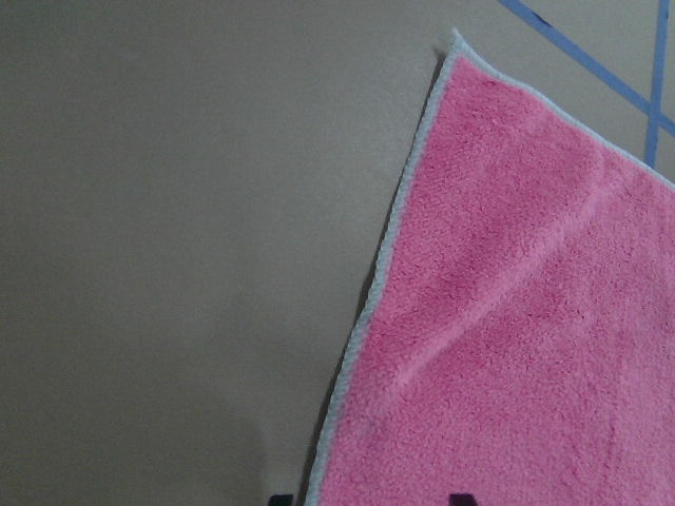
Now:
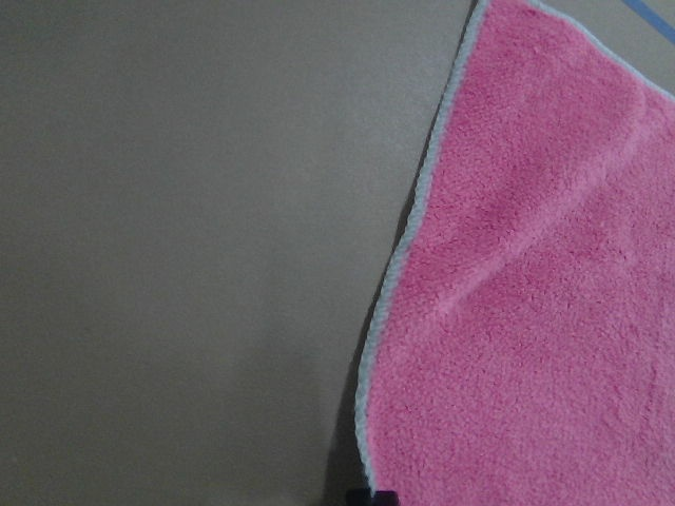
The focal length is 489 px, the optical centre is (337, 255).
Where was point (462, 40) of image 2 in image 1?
[423, 114]
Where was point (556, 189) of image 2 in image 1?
[514, 257]
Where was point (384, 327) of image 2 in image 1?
[344, 401]
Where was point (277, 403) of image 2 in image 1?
[239, 480]
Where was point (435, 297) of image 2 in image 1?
[394, 370]
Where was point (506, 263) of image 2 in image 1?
[465, 330]
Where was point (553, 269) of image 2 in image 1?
[511, 333]
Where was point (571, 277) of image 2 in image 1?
[529, 340]
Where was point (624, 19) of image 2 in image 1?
[583, 83]
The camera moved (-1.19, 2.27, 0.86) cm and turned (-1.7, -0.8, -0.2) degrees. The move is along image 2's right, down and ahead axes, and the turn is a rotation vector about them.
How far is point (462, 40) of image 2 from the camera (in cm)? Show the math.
In image 1: (423, 114)
Lens distortion: small
Corrected for the turn = (423, 114) rotated by (1.7, 0.8, 0.2) degrees = (431, 98)
Shift in y = 98 − 40 = 58 px
Pixels from centre = 98 − 255 = -157 px
Depth = (focal length × move down − pixels from centre × move ahead) ÷ shift = (489 × 2.27 − (-157) × 0.86) ÷ 58 = (1110.03 − (-135.02)) ÷ 58 = 1245.05 ÷ 58 = 21.5 cm
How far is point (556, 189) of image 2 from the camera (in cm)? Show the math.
In image 1: (514, 257)
Lens distortion: small
Corrected for the turn = (514, 257) rotated by (1.7, 0.8, 0.2) degrees = (522, 243)
Shift in y = 243 − 189 = 54 px
Pixels from centre = 243 − 255 = -12 px
Depth = (focal length × move down − pixels from centre × move ahead) ÷ shift = (489 × 2.27 − (-12) × 0.86) ÷ 54 = (1110.03 − (-10.32)) ÷ 54 = 1120.35 ÷ 54 = 20.7 cm
